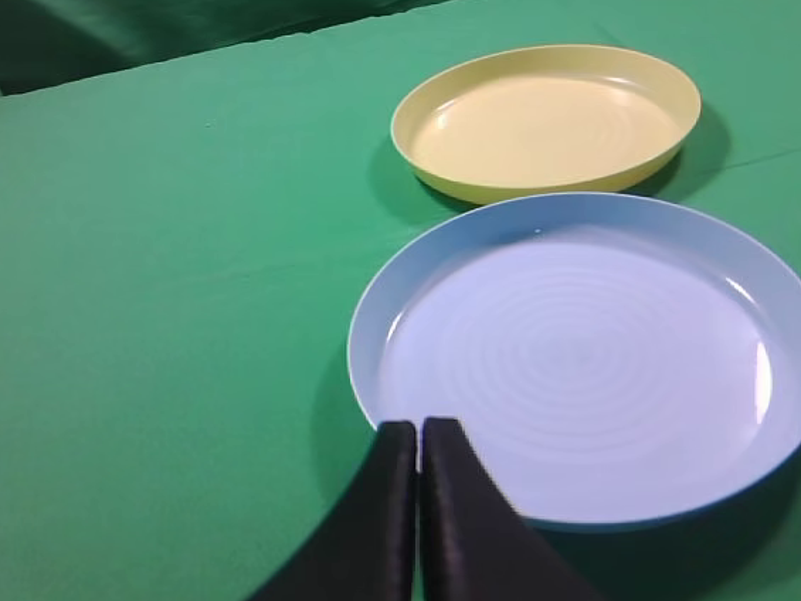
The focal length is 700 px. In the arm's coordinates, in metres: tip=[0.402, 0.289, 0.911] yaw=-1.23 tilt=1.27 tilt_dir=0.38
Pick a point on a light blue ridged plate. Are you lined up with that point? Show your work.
Light blue ridged plate: at (749, 312)
Going straight down, the gripper lands: below the picture
Gap right in the picture ≈ 0.134 m
Gap up in the picture ≈ 0.166 m
Picture right, in the arm's axes = (cos(yaw), sin(yaw)) = (cos(-1.23), sin(-1.23)) = (0.334, -0.942)
Picture up, in the arm's axes = (-sin(yaw), cos(yaw)) = (0.942, 0.334)
Move = gap right × picture right + gap up × picture up = 0.134 × (0.334, -0.942) + 0.166 × (0.942, 0.334) = (0.201, -0.071) m
Target = tip + move = (0.402, 0.289) + (0.201, -0.071) = (0.603, 0.218) m
Length of the move = √(0.201² + (-0.071)²) = 0.213 m
Lined up (within 0.02 m)? 0.213 ≥ 0.02, so no
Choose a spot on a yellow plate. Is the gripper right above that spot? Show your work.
Yellow plate: at (550, 119)
Going straight down, the gripper lands: below the picture
Gap right in the picture ≈ 0.079 m
Gap up in the picture ≈ 0.382 m
Picture right, in the arm's axes = (cos(yaw), sin(yaw)) = (cos(-1.23), sin(-1.23)) = (0.334, -0.942)
Picture up, in the arm's axes = (-sin(yaw), cos(yaw)) = (0.942, 0.334)
Move = gap right × picture right + gap up × picture up = 0.079 × (0.334, -0.942) + 0.382 × (0.942, 0.334) = (0.386, 0.053) m
Target = tip + move = (0.402, 0.289) + (0.386, 0.053) = (0.788, 0.342) m
Length of the move = √(0.386² + 0.053²) = 0.390 m
Lined up (within 0.02 m)? 0.390 ≥ 0.02, so no
